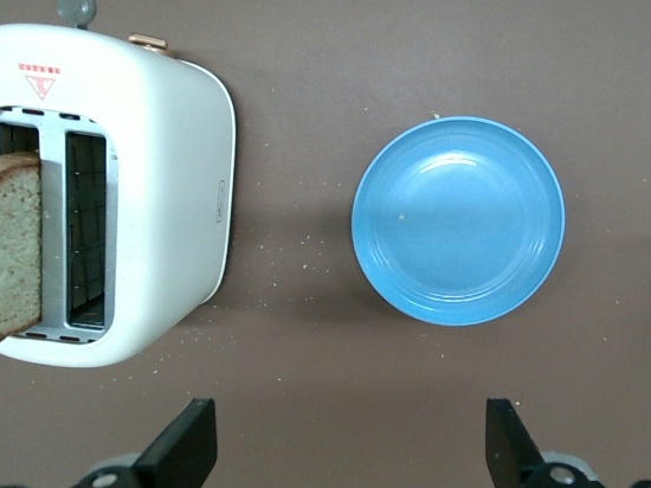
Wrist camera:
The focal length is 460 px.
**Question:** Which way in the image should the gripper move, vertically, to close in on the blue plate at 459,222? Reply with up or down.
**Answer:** Up.

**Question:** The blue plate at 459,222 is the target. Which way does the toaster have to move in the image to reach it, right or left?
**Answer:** Right.

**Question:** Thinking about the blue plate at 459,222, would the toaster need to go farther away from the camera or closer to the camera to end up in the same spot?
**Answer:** Farther.

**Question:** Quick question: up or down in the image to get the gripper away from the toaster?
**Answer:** Down.

